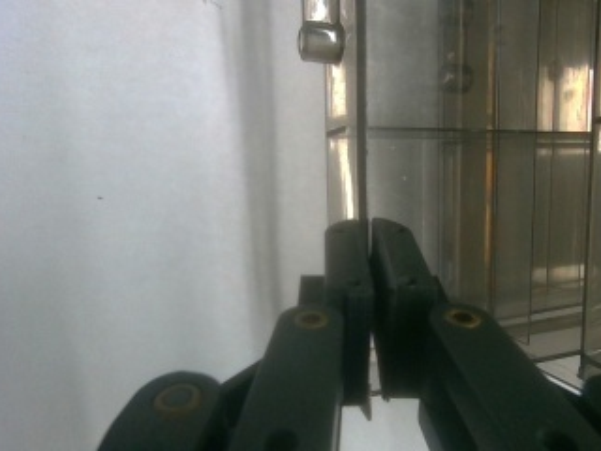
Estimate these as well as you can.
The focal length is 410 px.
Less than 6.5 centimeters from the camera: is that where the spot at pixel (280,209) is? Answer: No
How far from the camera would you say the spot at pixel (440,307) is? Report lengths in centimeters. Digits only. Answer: 7.3
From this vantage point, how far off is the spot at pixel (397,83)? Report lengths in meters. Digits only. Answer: 0.169
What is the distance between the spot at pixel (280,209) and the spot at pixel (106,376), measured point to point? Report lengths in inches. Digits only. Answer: 3.4
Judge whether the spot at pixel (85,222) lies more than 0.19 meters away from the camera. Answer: No
